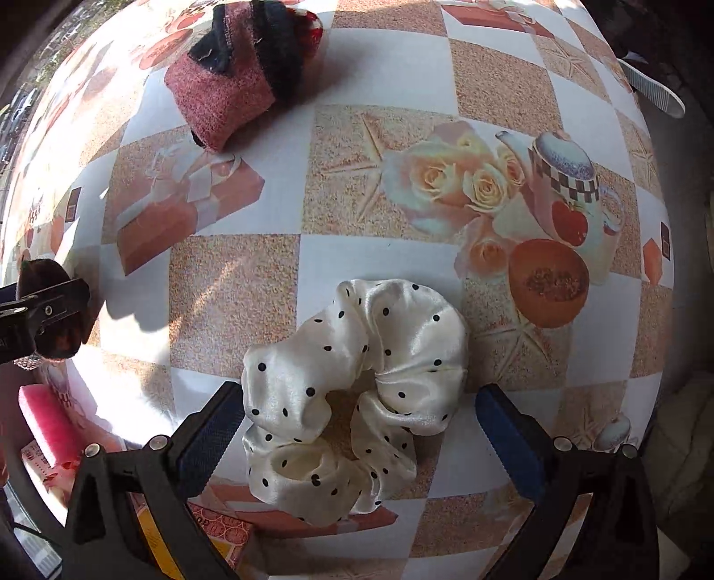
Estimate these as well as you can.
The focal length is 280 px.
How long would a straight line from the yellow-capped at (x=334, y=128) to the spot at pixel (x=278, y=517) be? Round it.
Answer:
This image doesn't seem to have a yellow-capped in it.
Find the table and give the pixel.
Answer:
(x=232, y=276)
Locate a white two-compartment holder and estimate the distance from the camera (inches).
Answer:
I don't see a white two-compartment holder.
